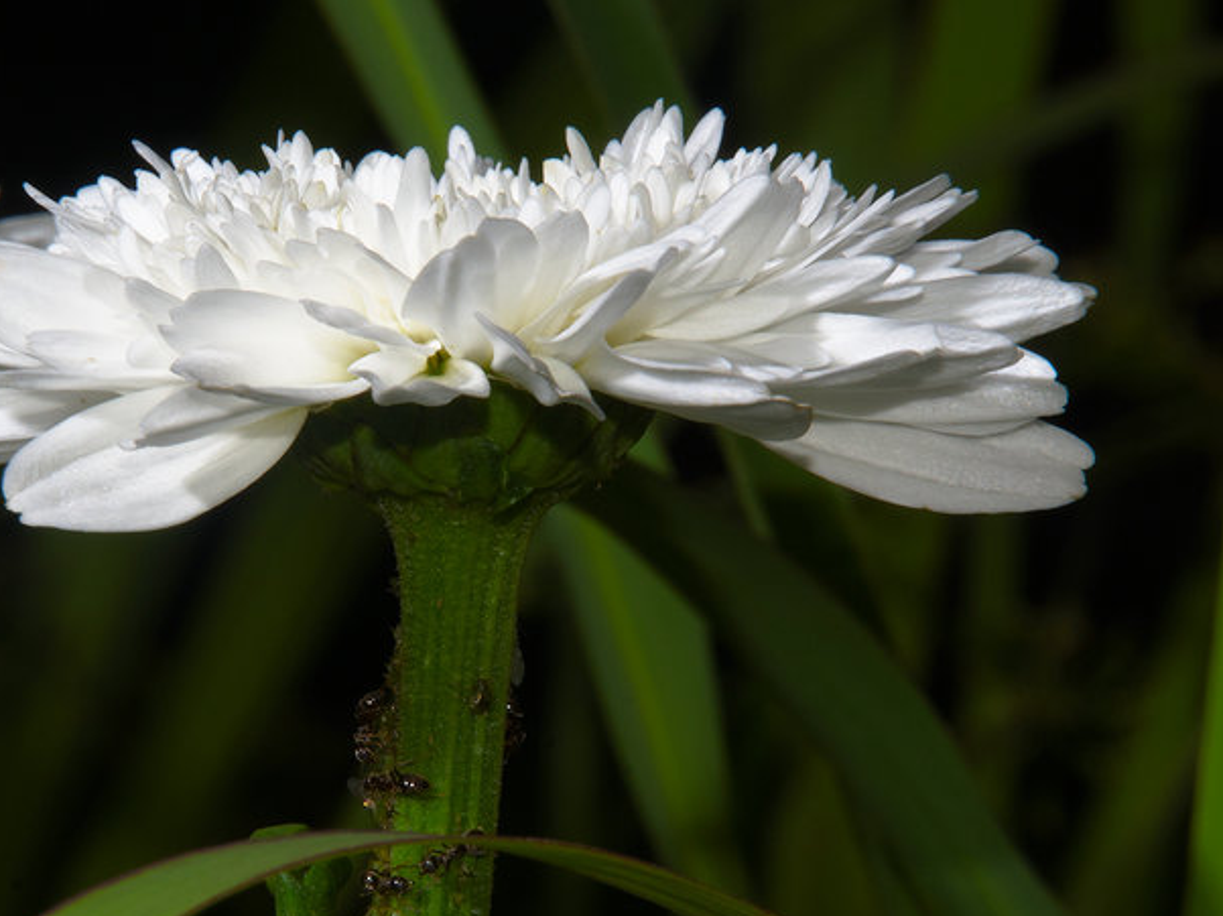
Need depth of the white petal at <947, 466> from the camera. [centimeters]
15.9 centimeters
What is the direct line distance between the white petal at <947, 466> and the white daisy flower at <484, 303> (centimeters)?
3.2 centimeters
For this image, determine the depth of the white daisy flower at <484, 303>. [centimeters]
14.4 centimeters
